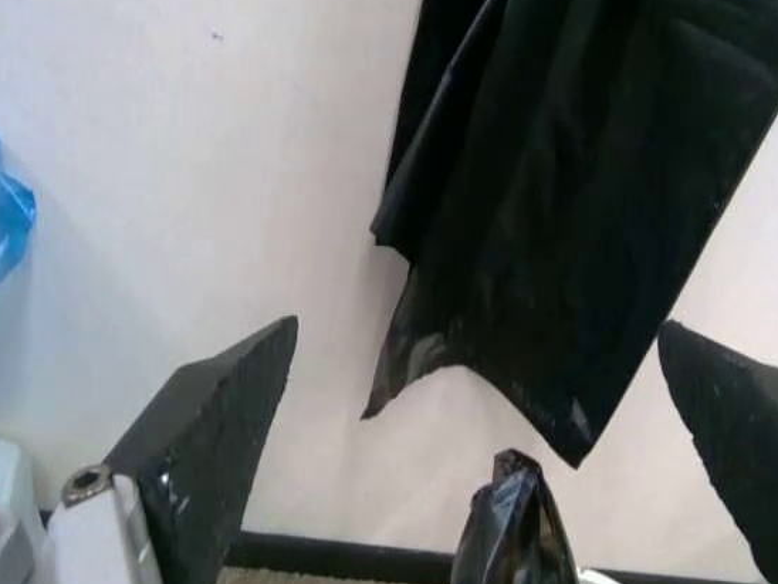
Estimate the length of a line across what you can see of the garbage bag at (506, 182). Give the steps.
Actual size ≈ 28.5 cm
Opposite edges: (392, 156), (710, 229)
Size in pixels = √((710 - 392)² + (229 - 156)²) = 326 px
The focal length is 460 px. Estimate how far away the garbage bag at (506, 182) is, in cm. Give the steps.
Depth = focal length × actual size / size in pixels = 460 × 28.5 / 326 = 40.2 cm
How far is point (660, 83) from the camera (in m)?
0.38
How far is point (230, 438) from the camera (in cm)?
9.3
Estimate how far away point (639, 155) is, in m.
0.40
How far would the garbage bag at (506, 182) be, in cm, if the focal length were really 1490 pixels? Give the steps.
Depth = focal length × actual size / size in pixels = 1490 × 28.5 / 326 = 130.3 cm
